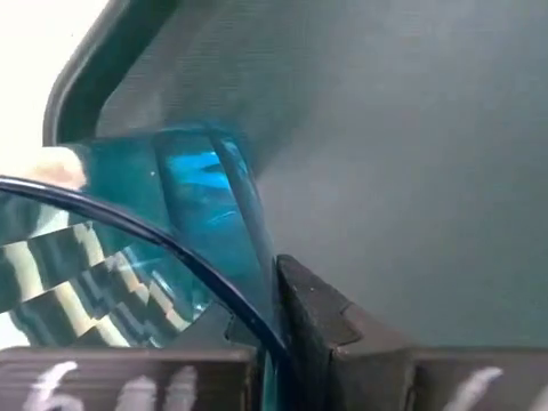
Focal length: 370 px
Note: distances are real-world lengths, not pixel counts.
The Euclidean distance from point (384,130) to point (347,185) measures 4 cm.
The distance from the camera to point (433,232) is 24 cm.
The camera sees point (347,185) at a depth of 23 cm.
